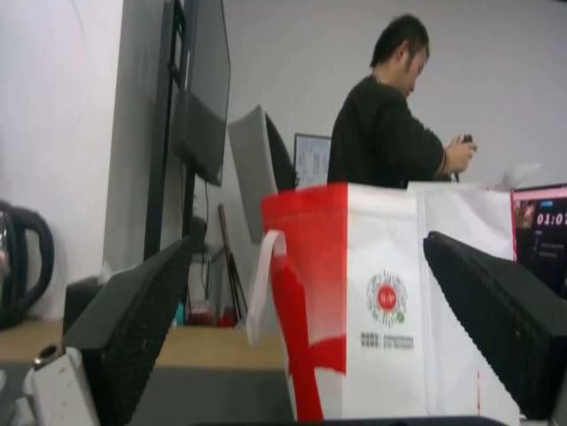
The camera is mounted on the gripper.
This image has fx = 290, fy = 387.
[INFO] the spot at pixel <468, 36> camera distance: 287.7 cm
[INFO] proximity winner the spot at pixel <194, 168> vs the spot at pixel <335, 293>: the spot at pixel <335, 293>
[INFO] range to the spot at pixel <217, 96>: 123.2 cm
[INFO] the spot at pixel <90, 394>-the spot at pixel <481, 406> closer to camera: the spot at pixel <90, 394>
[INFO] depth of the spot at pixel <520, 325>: 7.5 cm
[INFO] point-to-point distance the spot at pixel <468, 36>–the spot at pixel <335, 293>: 342.6 cm
